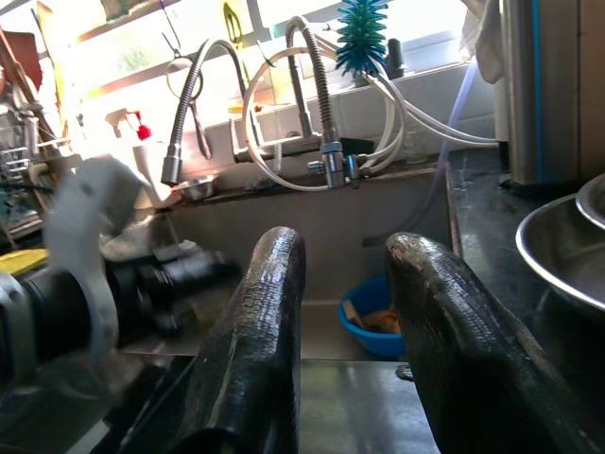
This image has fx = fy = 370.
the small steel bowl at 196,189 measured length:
0.073 m
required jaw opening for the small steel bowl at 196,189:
0.045 m
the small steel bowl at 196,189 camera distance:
0.711 m
